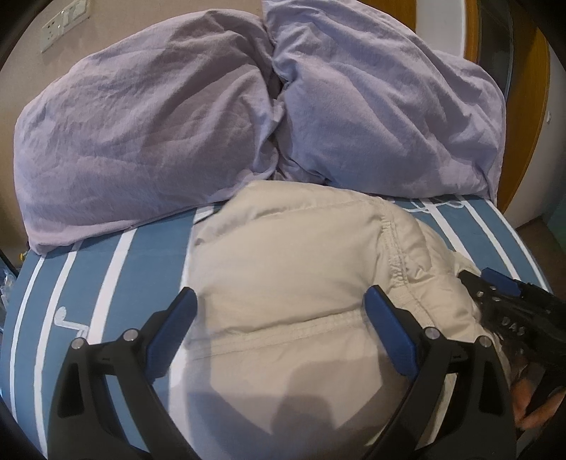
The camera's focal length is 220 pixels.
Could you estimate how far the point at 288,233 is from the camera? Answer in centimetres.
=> 13.3 centimetres
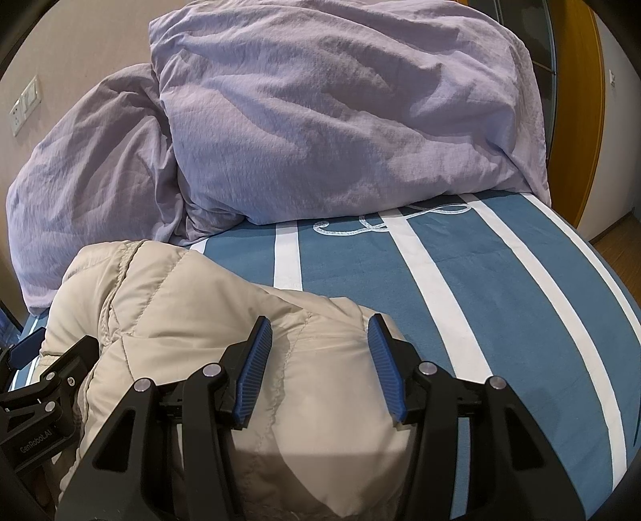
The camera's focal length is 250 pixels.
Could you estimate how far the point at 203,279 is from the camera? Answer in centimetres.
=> 12.1 centimetres
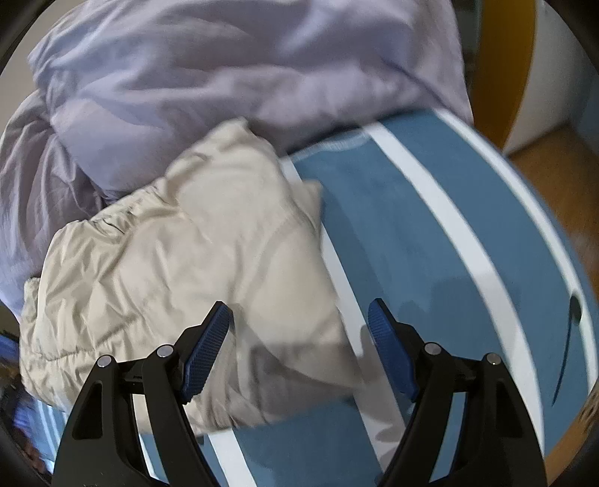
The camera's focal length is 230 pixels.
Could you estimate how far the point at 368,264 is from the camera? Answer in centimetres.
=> 17.1 centimetres
